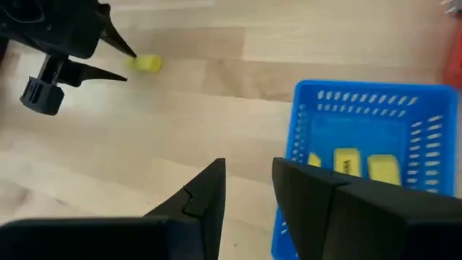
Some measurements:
1. Tell me the gap between the fingertips and the blue tray located at (384,118). I need it in metres.
~0.180 m
